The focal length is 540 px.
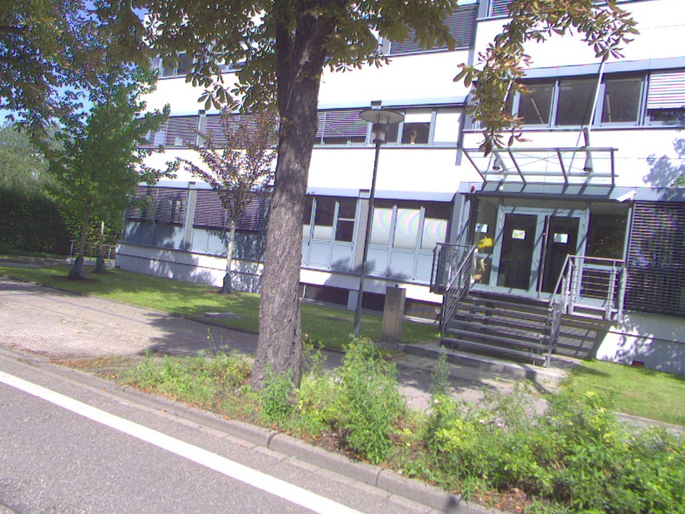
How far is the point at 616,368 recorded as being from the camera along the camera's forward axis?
11880 mm

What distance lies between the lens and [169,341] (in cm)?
868

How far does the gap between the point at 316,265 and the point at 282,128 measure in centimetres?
1400

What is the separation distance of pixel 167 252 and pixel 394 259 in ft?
34.3

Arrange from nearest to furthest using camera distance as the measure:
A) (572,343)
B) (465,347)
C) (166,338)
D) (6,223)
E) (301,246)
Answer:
(301,246) < (166,338) < (465,347) < (572,343) < (6,223)

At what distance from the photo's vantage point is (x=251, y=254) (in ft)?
69.0

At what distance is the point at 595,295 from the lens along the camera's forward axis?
1404 centimetres

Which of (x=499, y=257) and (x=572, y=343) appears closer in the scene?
(x=572, y=343)

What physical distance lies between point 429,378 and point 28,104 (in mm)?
9948

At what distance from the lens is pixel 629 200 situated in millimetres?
13831

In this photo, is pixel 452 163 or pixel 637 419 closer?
pixel 637 419

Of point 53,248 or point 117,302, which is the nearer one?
point 117,302

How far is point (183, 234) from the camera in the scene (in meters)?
22.8

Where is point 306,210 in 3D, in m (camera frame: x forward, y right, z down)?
(5.79, -0.40, -0.48)

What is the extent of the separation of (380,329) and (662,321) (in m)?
6.50

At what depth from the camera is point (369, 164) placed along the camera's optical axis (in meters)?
18.9

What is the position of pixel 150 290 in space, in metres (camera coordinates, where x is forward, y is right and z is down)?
(15.91, -5.85, 0.97)

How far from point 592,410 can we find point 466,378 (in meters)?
1.84

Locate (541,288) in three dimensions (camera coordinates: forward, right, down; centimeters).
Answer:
(1448, 512, 79)

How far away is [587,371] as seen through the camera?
10.6m

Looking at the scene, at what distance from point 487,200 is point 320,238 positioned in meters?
6.06

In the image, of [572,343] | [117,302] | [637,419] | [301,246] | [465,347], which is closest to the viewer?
[301,246]

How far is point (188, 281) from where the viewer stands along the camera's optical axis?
71.5 feet
